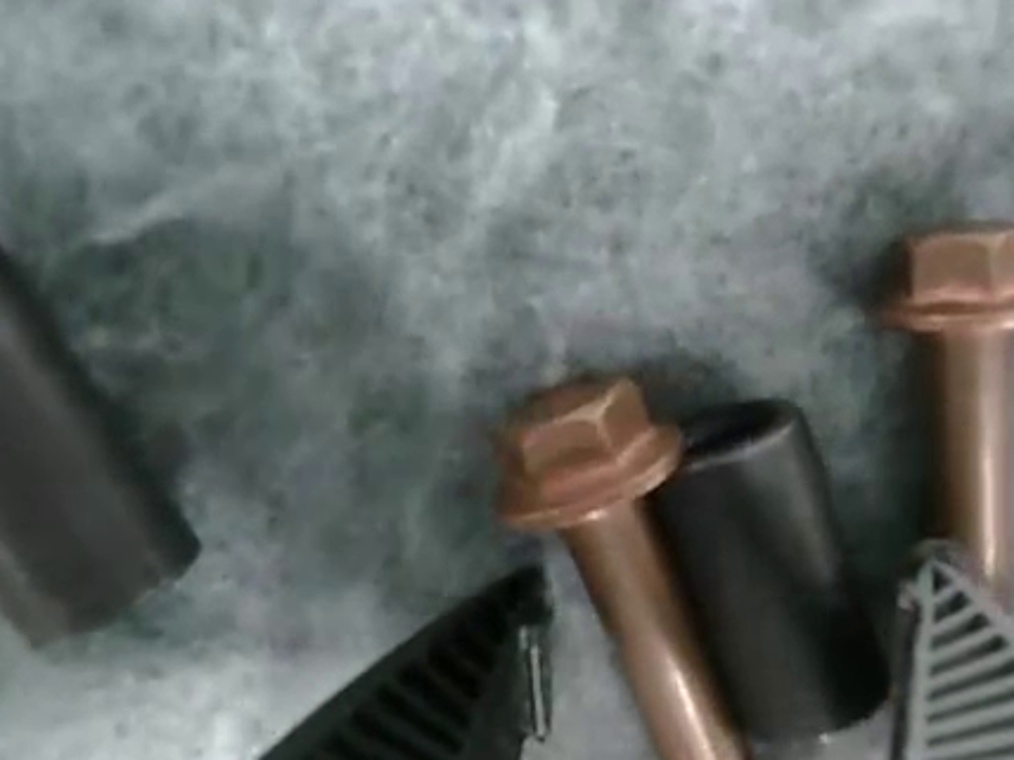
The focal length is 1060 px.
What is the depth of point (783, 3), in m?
0.113
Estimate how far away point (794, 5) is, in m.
0.113
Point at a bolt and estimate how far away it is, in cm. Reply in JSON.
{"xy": [647, 635], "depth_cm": 11.7}
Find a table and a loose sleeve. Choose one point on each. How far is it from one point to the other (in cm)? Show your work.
Table: pixel (553, 67), depth: about 11.0 cm
Loose sleeve: pixel (778, 564), depth: about 11.4 cm
Gap in the image plane: about 5.7 cm
Depth gap = 11.4 - 11.0 = 0.4 cm
Distance = sqrt(gap in the image plane^2 + depth gap^2) = sqrt(5.7^2 + 0.4^2) = 5.7 cm
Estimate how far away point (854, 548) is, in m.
0.124
